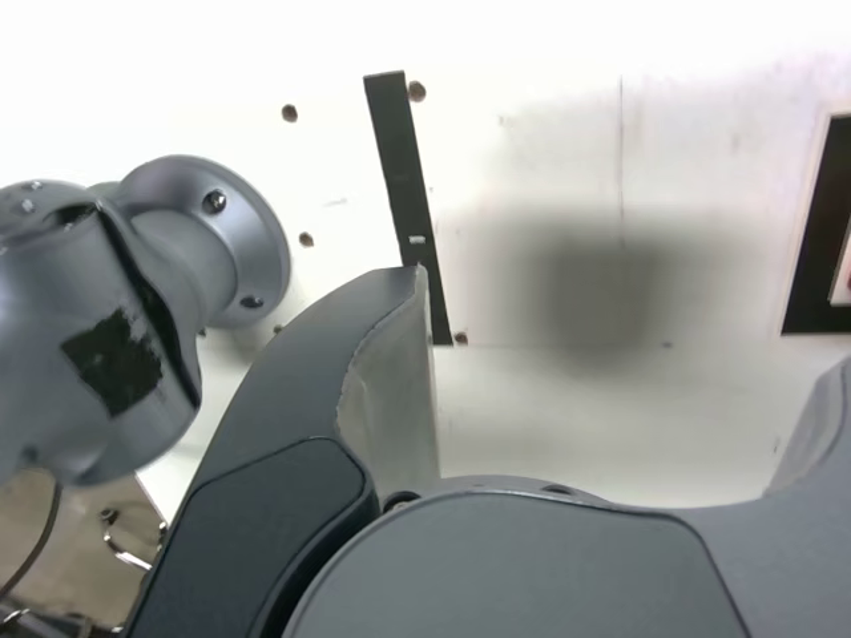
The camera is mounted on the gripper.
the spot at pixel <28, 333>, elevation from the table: 13.2cm
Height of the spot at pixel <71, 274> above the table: 11.2cm
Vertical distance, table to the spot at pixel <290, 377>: 18.6cm
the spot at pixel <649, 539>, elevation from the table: 21.0cm
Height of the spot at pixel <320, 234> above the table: 0.0cm
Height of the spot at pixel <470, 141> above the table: 0.0cm
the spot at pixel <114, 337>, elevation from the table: 11.0cm
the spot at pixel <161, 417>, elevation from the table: 11.0cm
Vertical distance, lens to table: 24.7cm
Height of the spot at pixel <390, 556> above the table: 21.5cm
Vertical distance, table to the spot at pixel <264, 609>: 22.1cm
